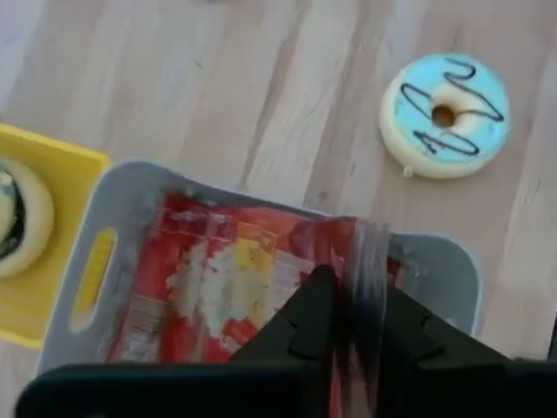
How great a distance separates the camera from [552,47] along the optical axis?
24.9 centimetres

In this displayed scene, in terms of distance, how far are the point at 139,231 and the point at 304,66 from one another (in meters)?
0.160

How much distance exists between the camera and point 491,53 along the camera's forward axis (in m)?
0.254

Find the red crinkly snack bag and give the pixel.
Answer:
(234, 279)

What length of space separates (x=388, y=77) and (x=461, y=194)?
97 millimetres

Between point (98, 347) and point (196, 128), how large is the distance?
15.5 cm

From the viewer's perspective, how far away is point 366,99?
26.3 cm

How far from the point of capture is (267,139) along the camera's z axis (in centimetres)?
27.0

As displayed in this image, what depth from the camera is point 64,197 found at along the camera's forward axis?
26.8 cm

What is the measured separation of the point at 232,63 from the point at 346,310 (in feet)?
0.779

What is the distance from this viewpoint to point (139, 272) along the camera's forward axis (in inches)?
8.64

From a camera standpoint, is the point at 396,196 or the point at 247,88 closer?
the point at 396,196

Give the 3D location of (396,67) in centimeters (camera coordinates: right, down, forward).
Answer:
(8.4, -10.0, 26.2)

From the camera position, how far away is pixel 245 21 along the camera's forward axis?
28.1cm

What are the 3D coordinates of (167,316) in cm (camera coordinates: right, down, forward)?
(-6.0, 5.9, 20.9)

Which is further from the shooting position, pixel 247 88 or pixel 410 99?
pixel 247 88

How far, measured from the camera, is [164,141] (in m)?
0.280

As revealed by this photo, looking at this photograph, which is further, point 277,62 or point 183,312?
point 277,62
